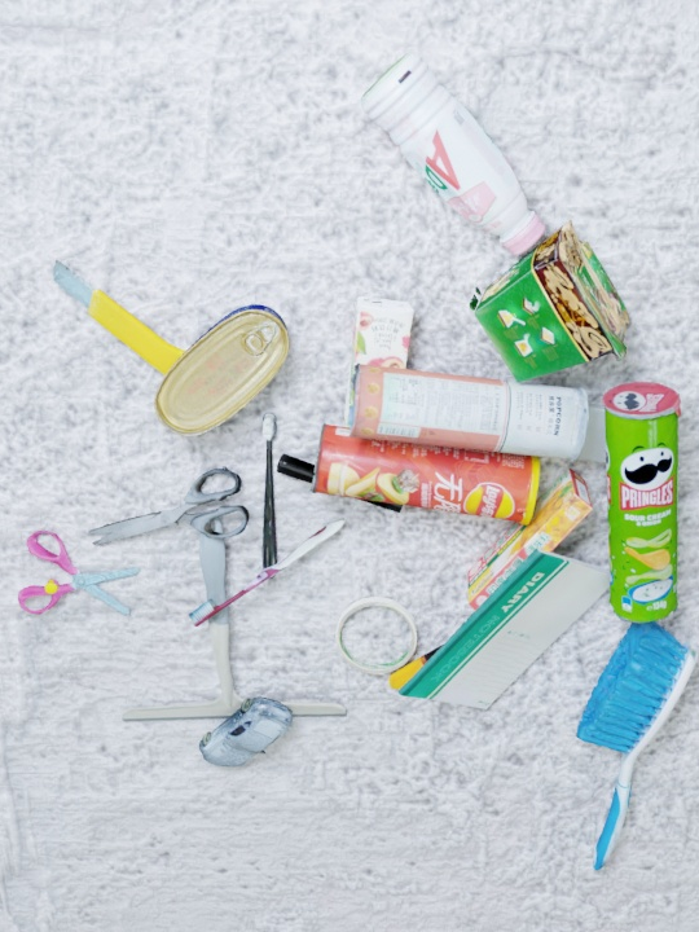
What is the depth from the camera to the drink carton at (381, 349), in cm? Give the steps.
Edge pixels: (366, 297), (351, 427)
True span parallel to the image plane ≈ 12.5 cm
Apparent span = √((366 − 351)² + (427 − 297)²) = 131 px
Focal length ≈ 1190 px
Depth = focal length × true span / apparent span = 1190 × 12.5 / 131 = 113.5 cm
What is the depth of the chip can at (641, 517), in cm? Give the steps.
Edge pixels: (640, 381), (640, 622)
True span parallel to the image plane ≈ 23.2 cm
Apparent span = 622 − 381 = 241 px
Depth = focal length × true span / apparent span = 1190 × 23.2 / 241 = 114.6 cm
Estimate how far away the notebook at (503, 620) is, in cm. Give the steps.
Edge pixels: (438, 702), (580, 562)
True span parallel to the image plane ≈ 20.1 cm
Apparent span = √((580 − 438)² + (702 − 562)²) = 199 px
Depth = focal length × true span / apparent span = 1190 × 20.1 / 199 = 120.2 cm
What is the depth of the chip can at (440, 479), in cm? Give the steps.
Edge pixels: (317, 456), (539, 491)
True span parallel to the image plane ≈ 21.8 cm
Apparent span = √((539 − 317)² + (491 − 456)²) = 225 px
Depth = focal length × true span / apparent span = 1190 × 21.8 / 225 = 115.3 cm
